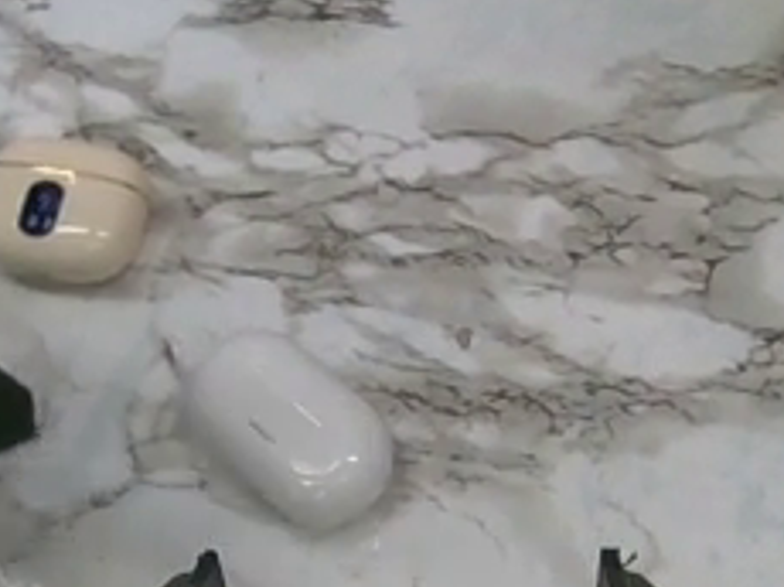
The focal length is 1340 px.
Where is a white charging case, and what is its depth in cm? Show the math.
Position in the image: (284, 424)
Opposite edges: (210, 358), (373, 503)
Size in pixels = √((373 − 210)² + (503 − 358)²) = 218 px
Actual size ≈ 6.4 cm
Depth = focal length × actual size ÷ size in pixels = 1340 × 6.4 ÷ 218 = 39.3 cm
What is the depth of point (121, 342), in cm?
41.6
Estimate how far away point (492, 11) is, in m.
0.45
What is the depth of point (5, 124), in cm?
44.7
